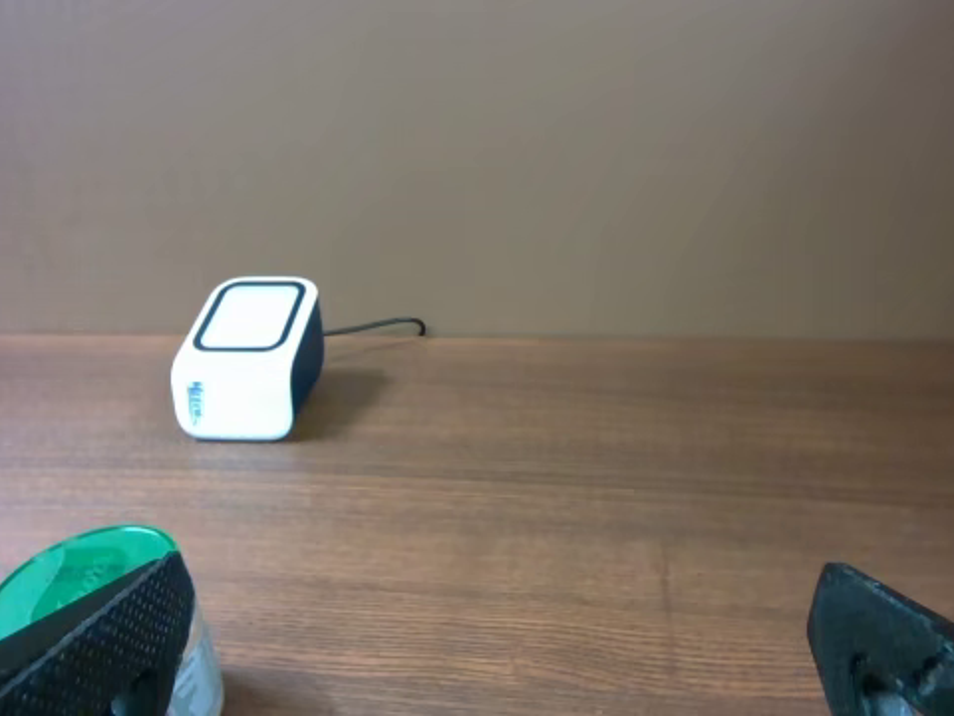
the small white scanner at (253, 351) is the destination; in depth from the camera, the green-lidded jar at (98, 555) goes farther
In image terms, to be aligned with the gripper, the green-lidded jar at (98, 555) must travel to the right.
Best lateral move for the gripper to clear the small white scanner at (253, 351): right.
